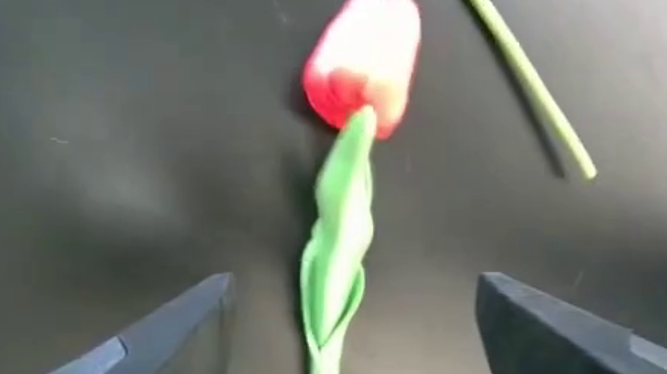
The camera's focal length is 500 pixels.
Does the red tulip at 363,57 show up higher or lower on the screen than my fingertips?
Higher.
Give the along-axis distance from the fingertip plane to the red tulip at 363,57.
7.3 centimeters.
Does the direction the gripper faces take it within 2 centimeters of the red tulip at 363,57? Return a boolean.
false
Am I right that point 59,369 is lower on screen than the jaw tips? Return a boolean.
True.
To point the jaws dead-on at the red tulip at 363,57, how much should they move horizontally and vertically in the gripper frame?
0.3 centimeters right; 4.7 centimeters up.
